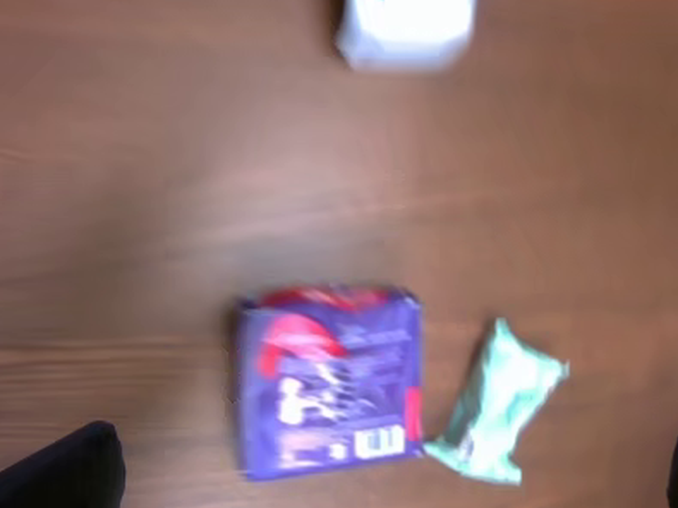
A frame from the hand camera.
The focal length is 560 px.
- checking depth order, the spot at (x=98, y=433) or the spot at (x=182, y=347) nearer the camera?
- the spot at (x=98, y=433)
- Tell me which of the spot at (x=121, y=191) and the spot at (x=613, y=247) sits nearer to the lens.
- the spot at (x=121, y=191)
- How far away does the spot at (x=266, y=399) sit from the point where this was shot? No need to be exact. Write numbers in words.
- fourteen inches
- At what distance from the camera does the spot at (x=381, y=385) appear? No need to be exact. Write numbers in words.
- fifteen inches
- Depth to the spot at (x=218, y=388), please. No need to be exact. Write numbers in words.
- sixteen inches
